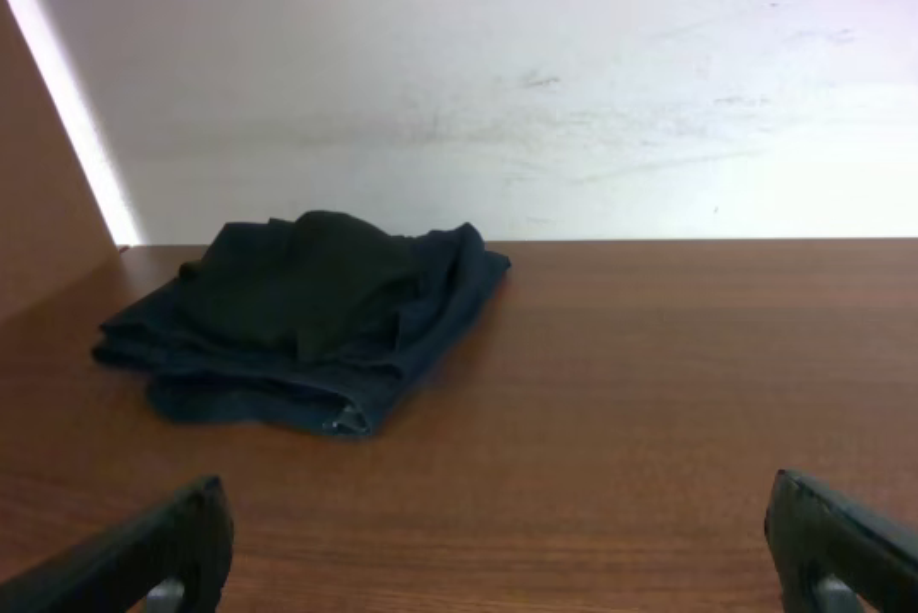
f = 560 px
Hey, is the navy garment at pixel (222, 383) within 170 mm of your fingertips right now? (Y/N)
N
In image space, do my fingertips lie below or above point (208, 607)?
above
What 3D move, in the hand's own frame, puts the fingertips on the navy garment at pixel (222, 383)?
left: 198 mm, then down: 147 mm, then forward: 254 mm
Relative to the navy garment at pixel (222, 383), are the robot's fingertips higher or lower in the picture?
lower
